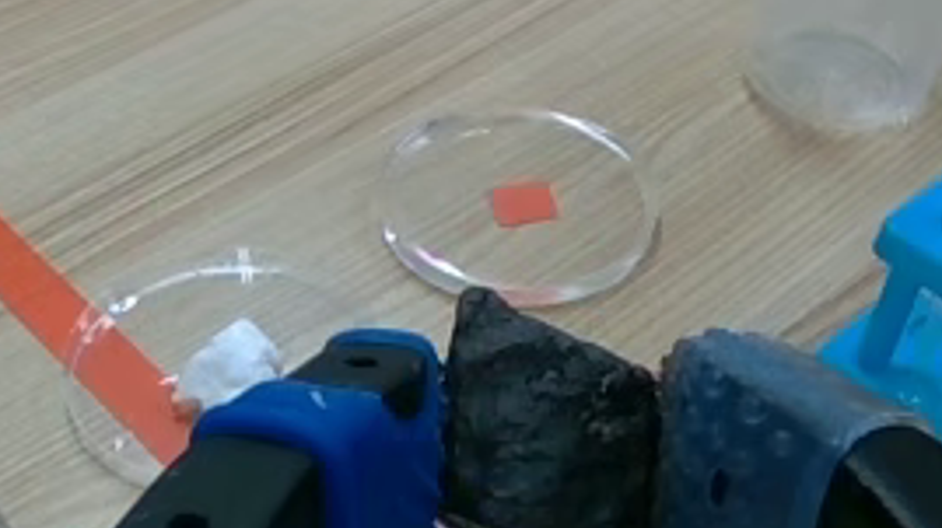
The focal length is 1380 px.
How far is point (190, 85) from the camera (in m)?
0.49
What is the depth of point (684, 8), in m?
0.53
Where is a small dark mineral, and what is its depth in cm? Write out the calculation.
Pixel: (558, 424)
Opposite edges: (447, 457), (654, 463)
Size in pixels = √((654 - 447)² + (463 - 457)²) = 207 px
Real size ≈ 2.1 cm
Distance from the camera = focal length × real size / size in pixels = 1380 × 2.1 / 207 = 14.0 cm
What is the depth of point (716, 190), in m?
0.45
